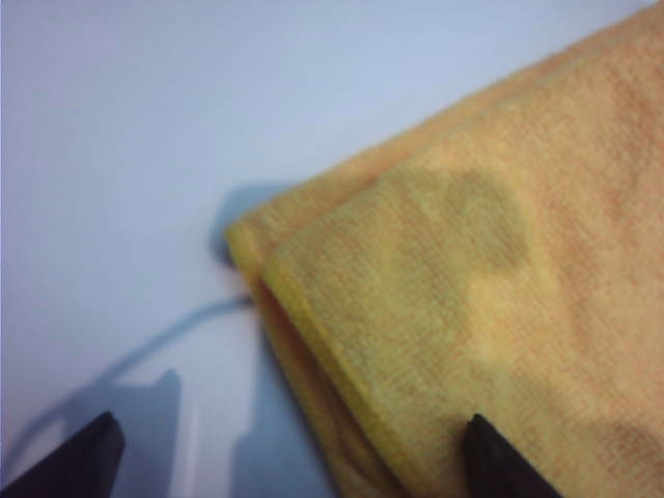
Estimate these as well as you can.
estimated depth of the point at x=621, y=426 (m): 0.11
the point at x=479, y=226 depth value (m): 0.11
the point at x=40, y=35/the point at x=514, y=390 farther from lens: point at x=40, y=35
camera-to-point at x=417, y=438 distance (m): 0.10
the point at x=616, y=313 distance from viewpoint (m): 0.11
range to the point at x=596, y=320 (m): 0.11
